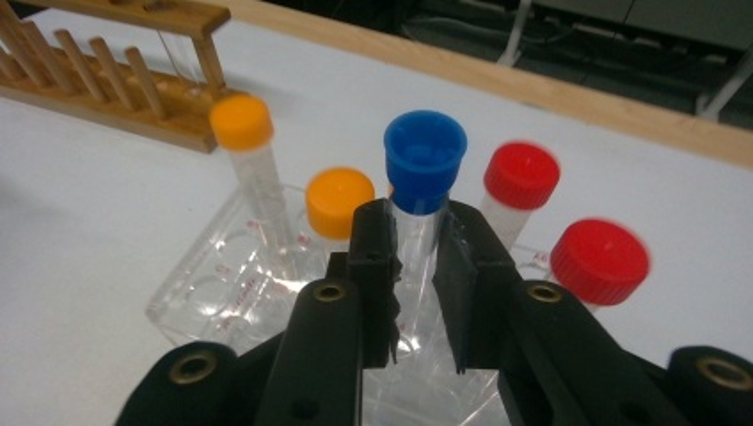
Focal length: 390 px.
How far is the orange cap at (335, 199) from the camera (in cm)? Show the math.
Physical span ≈ 2.1 cm
Edges: (316, 229), (354, 170)
Span in pixels = √((354 − 316)² + (229 − 170)²) = 70 px
Distance = focal length × physical span / span in pixels = 390 × 2.1 / 70 = 11.7 cm
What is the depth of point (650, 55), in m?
1.683
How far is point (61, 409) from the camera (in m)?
0.182
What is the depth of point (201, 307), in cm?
14.3
